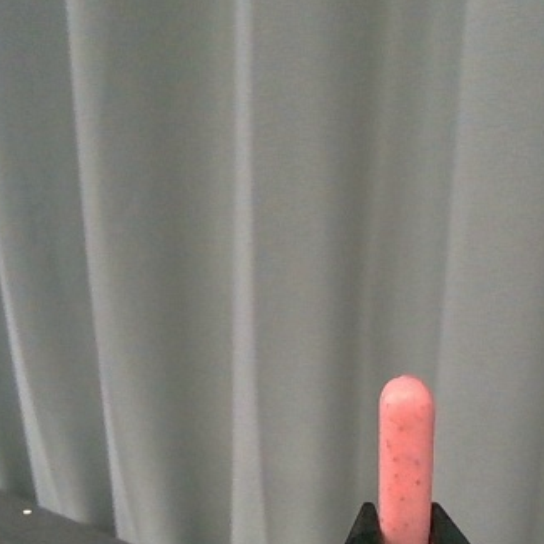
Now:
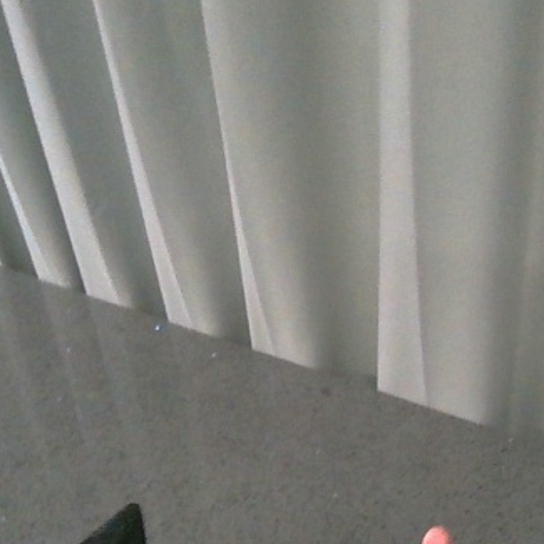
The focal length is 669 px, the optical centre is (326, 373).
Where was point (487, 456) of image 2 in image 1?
out of view
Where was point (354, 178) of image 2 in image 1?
[213, 403]
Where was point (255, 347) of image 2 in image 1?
[120, 536]
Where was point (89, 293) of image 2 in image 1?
out of view
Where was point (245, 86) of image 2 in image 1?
[120, 328]
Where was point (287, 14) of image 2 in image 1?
[159, 278]
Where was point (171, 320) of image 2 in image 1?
[41, 504]
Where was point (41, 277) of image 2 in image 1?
out of view
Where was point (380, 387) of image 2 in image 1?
out of view
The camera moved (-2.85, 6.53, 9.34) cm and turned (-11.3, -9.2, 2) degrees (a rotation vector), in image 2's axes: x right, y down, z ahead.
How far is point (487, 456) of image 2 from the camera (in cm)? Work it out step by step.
Same point in image 1: out of view, so can't triangulate
Depth by eye ≈ 54.5 cm
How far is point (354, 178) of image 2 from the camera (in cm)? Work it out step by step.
Same point in image 1: (213, 403)
Lens distortion: small
Without the rotation = (213, 403) rotated by (11.3, 9.2, -2) degrees = (320, 273)
Disparity in y = 273 − 178 = 95 px
Pixels from centre = 273 − 373 = -100 px
Depth = (focal length × move down − pixels from centre × move ahead) ÷ disparity = (669 × 6.53 − (-100) × 9.34) ÷ 95 = (4368.57 − (-934)) ÷ 95 = 5302.57 ÷ 95 = 55.8 cm
